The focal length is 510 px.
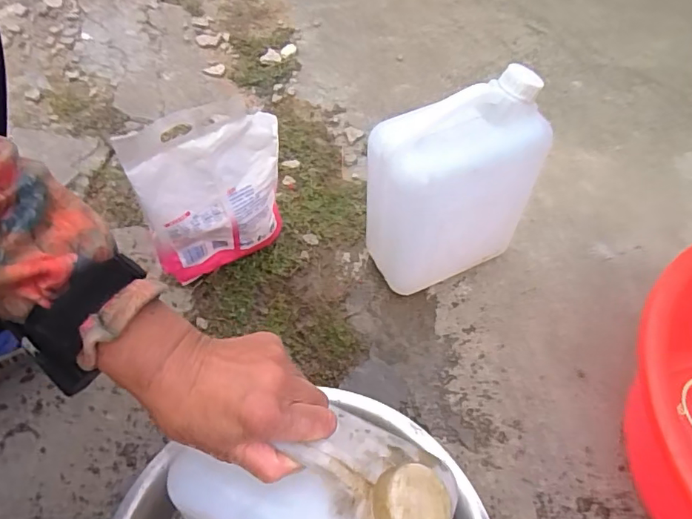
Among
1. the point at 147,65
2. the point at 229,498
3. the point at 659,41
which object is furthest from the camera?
the point at 659,41

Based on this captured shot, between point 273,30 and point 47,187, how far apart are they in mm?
832

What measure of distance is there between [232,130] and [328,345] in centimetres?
29.8

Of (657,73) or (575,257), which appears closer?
(575,257)

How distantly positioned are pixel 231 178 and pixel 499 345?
1.320 ft

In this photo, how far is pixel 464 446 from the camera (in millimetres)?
606

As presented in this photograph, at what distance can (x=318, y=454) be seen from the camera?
316mm

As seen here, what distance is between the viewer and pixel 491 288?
28.33 inches

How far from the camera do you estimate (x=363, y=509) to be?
0.31 metres

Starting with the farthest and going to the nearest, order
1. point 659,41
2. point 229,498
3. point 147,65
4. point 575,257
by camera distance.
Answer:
point 659,41
point 147,65
point 575,257
point 229,498

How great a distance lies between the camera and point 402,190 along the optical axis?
547 mm

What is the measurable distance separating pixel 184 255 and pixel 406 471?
0.46 m

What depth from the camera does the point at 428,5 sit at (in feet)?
3.56

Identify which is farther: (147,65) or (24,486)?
(147,65)

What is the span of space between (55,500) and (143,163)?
37.0cm

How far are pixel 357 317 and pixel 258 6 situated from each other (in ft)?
2.41

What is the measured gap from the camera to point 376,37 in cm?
102.1

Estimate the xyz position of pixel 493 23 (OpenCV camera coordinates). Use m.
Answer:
(0.303, -0.486, 1.048)

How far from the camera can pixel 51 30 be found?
38.49 inches

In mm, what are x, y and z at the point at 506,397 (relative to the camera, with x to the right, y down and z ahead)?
(199, 172, 633)

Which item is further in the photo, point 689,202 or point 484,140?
point 689,202

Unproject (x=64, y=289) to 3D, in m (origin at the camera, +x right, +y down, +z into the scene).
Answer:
(-0.162, 0.017, 0.292)

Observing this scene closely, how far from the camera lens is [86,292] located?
304mm
